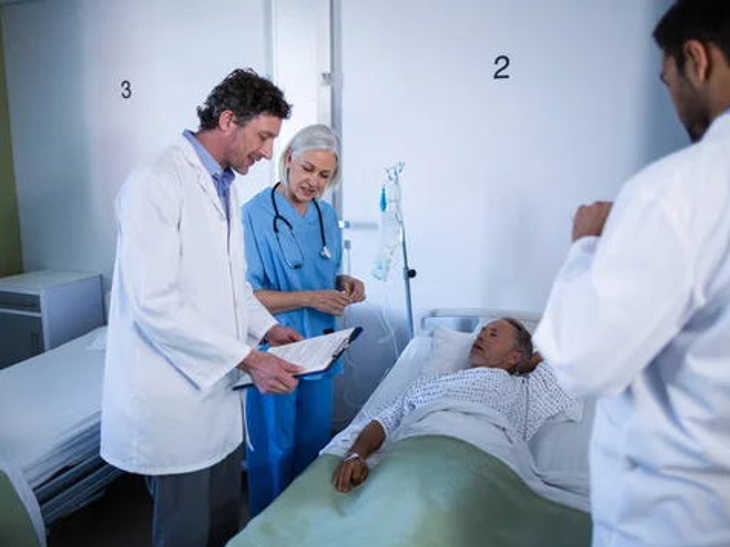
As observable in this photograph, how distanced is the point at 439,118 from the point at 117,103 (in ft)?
5.79

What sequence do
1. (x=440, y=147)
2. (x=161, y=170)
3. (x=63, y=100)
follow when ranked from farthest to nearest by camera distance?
1. (x=63, y=100)
2. (x=440, y=147)
3. (x=161, y=170)

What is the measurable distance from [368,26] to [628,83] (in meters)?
1.10

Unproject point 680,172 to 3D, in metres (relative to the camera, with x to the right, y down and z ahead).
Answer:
(0.39, -0.12, 0.74)

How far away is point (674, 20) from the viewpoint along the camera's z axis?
2.72 ft

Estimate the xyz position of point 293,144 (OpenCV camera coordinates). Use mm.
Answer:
(-252, -455, 2125)

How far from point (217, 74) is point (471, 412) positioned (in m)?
2.11

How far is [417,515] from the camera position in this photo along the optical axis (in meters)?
1.25

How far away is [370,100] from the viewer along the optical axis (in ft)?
8.83

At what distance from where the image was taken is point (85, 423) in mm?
2104

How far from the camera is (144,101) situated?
313 cm

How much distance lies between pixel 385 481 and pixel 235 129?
94cm

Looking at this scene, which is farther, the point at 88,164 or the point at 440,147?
the point at 88,164

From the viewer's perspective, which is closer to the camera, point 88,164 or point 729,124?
point 729,124

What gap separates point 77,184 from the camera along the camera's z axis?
11.1 feet

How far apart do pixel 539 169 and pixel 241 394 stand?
1542 millimetres

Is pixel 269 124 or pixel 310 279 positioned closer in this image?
pixel 269 124

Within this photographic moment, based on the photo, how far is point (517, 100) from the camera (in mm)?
2479

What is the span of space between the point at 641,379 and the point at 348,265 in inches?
81.8

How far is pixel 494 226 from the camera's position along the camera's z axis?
8.53 feet

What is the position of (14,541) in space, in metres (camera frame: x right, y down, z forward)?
(-0.99, 0.76, 1.70)

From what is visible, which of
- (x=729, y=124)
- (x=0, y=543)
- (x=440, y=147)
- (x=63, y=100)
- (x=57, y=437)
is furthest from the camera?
(x=63, y=100)

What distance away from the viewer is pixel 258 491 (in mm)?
2154
